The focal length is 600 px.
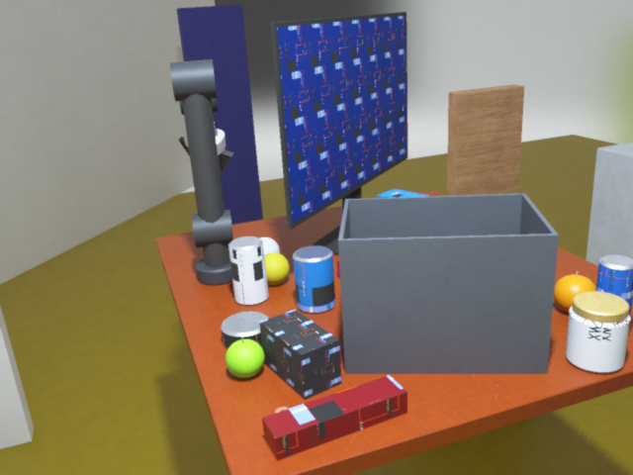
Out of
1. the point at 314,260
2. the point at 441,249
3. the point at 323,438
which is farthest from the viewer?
the point at 314,260

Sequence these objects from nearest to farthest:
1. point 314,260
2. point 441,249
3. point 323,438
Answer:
point 323,438
point 441,249
point 314,260

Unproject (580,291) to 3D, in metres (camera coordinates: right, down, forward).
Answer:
(0.448, 0.092, 1.020)

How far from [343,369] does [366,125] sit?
26.22 inches

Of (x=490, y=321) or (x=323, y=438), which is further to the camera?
(x=490, y=321)

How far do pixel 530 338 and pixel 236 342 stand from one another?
17.24 inches

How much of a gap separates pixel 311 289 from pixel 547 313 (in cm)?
41.6

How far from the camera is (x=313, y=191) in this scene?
1.224 meters

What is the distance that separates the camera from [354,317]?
2.915 feet

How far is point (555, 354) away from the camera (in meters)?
0.938

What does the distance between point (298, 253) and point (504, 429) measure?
4.610 feet

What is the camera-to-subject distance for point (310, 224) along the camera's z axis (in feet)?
5.241

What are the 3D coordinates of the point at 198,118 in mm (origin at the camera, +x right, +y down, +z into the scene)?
(-228, -229, 1156)

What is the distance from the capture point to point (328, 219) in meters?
1.626

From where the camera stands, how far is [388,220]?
3.392 feet

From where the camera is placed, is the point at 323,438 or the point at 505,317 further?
the point at 505,317

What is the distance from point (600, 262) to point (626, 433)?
1.449 meters

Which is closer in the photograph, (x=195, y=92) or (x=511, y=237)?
(x=511, y=237)

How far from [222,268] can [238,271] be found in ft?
0.422

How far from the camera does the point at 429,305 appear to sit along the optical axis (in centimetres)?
87.0

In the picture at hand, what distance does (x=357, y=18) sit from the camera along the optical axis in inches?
51.26

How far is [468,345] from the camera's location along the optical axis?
887 millimetres

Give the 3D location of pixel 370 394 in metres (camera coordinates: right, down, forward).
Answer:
(0.073, 0.212, 0.813)
